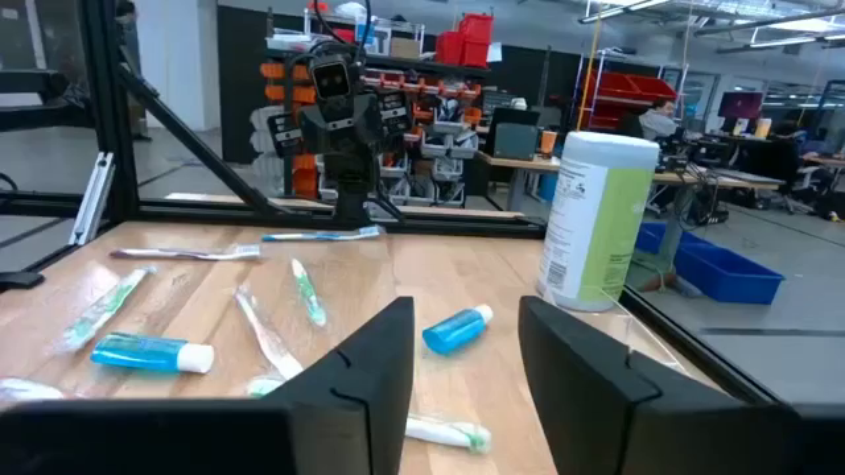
Q1. Am I supposed to move up or down in my camera frame to point at the blue tube located at [462, 327]?
A1. Down

